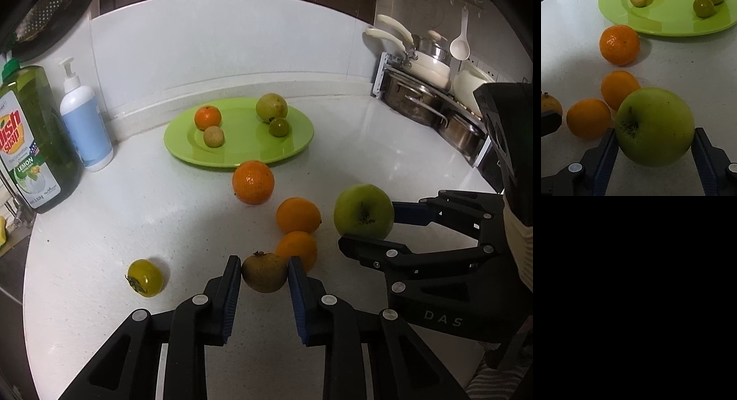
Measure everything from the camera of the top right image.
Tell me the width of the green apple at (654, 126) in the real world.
4.8 cm, roughly.
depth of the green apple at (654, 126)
It's 9.6 cm away.
